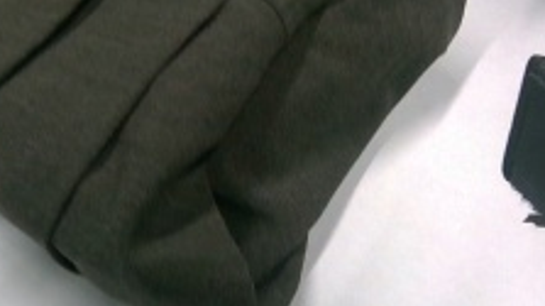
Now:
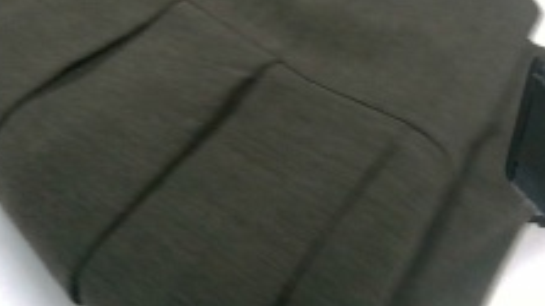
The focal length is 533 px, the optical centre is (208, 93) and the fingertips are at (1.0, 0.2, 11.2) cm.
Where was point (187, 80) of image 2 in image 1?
out of view
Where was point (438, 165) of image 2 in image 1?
[266, 16]
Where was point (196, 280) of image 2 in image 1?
[45, 128]
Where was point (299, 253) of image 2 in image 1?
[133, 93]
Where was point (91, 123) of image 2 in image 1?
out of view
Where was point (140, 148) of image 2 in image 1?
[8, 41]
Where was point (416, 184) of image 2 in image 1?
[242, 30]
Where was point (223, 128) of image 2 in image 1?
[86, 20]
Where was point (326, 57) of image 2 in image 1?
out of view
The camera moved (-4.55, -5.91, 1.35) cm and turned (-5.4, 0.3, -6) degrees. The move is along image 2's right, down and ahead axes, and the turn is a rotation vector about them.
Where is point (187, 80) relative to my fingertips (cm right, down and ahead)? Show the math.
Same point in image 1: out of view, so can't triangulate
Depth ≈ 18.0 cm
Right of the camera = (x − centre x) × depth ÷ focal length = (187 − 208) × 18.0 ÷ 533 = -0.7 cm
Down from the camera = (y − centre y) × depth ÷ focal length = (80 − 93) × 18.0 ÷ 533 = -0.4 cm
From the fingertips = (right, down, depth) − fingertips = (-0.7, -0.4, 18.0) − (1.0, 0.2, 11.2) = (-1.7, -0.6, 6.8) cm
Would closing now pinch that exact spot? no
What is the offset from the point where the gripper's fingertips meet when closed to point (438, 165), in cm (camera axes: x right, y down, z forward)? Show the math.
Same point in image 1: (266, 16)
Lens distortion: small
With the camera's turn undone = (266, 16) rotated by (5.4, -0.3, 6) degrees = (275, -29)
Shift in y = -29 − 165 = -194 px
Pixels from centre = -29 − 93 = -122 px
Depth = (focal length × move down − pixels from centre × move ahead) ÷ shift = (533 × (-5.91) − (-122) × 1.35) ÷ (-194) = (-3150.03 − (-164.7)) ÷ (-194) = -2985.33 ÷ (-194) = 15.4 cm
Right of the camera = (x − centre x) × depth ÷ focal length = (438 − 208) × 15.4 ÷ 533 = 6.6 cm
Down from the camera = (y − centre y) × depth ÷ focal length = (165 − 93) × 15.4 ÷ 533 = 2.1 cm
From the fingertips = (right, down, depth) − fingertips = (6.6, 2.1, 15.4) − (1.0, 0.2, 11.2) = (5.6, 1.9, 4.2) cm
Would closing now pinch that exact spot? no
